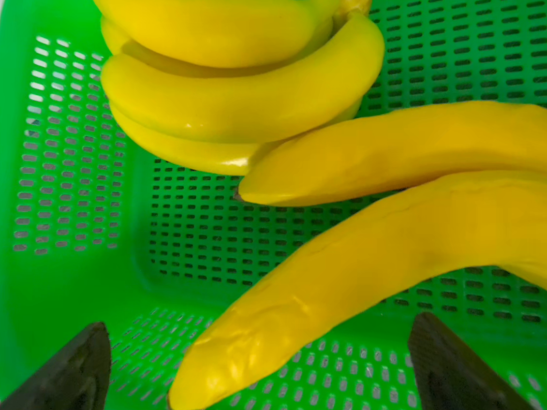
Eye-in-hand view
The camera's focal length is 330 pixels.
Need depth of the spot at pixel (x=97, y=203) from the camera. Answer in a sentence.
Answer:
The spot at pixel (x=97, y=203) sits about 23 cm away.
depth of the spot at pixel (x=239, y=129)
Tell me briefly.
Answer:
Close to 15 cm.
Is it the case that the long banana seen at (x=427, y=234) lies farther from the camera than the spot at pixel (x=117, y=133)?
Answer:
no
